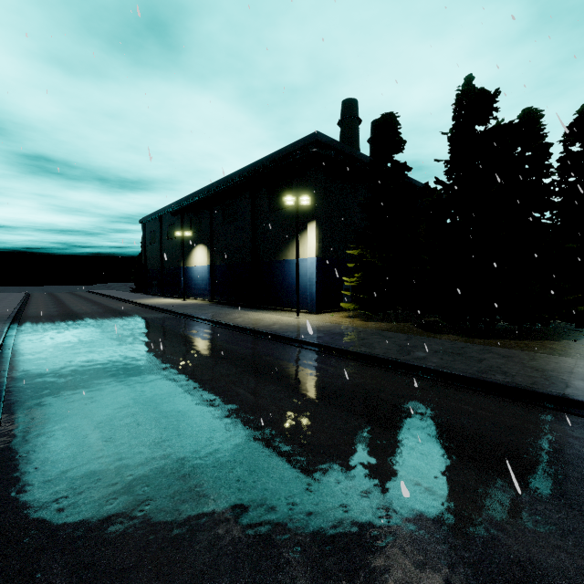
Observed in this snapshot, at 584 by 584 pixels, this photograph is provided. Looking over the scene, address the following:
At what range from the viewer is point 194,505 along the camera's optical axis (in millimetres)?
4465

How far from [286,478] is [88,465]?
3.73 meters

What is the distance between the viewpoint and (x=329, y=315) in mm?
26016

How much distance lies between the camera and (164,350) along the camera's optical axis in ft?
46.0

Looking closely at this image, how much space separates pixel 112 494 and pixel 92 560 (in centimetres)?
119

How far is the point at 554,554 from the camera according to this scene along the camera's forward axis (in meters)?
3.66

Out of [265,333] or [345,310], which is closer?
[265,333]

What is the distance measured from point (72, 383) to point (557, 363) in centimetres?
1713

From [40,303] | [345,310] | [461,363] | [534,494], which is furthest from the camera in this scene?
[40,303]

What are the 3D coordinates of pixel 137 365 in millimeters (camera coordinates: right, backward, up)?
(-6187, -11680, -2938)

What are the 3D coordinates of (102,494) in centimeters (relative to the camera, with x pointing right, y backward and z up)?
(-306, -472, -327)

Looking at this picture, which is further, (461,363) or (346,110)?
(346,110)

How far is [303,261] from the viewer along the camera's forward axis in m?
28.2

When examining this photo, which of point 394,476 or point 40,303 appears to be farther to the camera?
point 40,303

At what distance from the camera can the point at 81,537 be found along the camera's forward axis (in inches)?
155

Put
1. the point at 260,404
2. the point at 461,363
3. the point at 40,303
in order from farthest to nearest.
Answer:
the point at 40,303 > the point at 461,363 > the point at 260,404

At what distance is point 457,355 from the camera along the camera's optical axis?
12.0m

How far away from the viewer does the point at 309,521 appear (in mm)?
4172

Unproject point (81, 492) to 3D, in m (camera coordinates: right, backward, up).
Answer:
(-3.43, -4.76, -3.27)

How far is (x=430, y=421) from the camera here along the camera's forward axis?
7.06m

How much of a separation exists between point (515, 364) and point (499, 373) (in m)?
1.62

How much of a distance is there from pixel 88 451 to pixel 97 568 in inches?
117

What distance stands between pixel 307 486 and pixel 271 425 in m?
2.16
